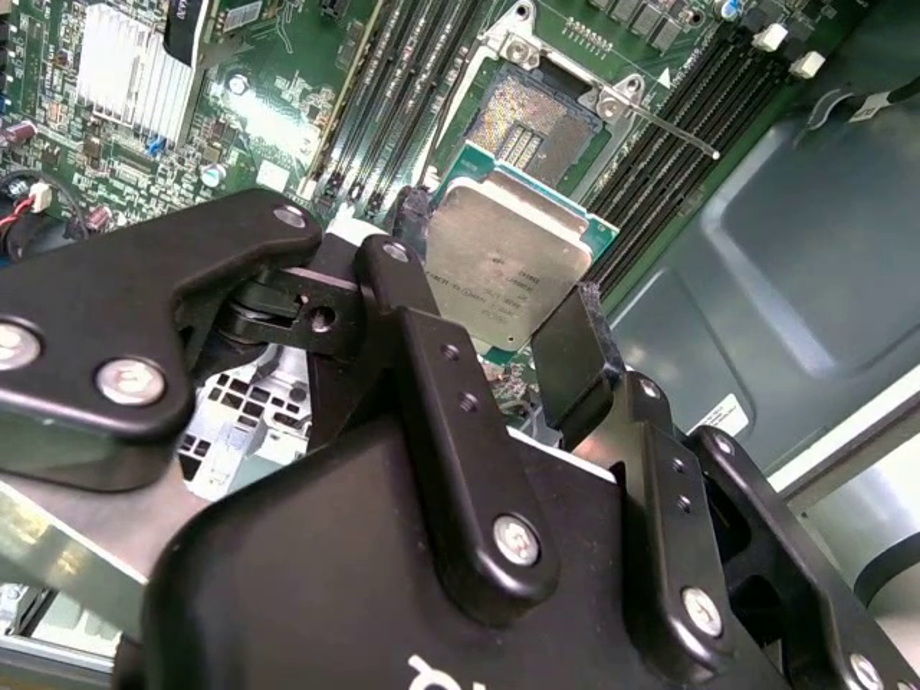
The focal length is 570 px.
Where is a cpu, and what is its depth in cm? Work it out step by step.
Location: (506, 272)
Edge pixels: (430, 215), (566, 294)
Apparent size = sqrt((566 - 430)**2 + (294 - 215)**2) = 157 px
Actual size ~ 4.3 cm
Depth = focal length * actual size / apparent size = 570 * 4.3 / 157 = 15.6 cm
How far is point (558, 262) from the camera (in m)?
0.15
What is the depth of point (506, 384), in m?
0.34
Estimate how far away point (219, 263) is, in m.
0.09
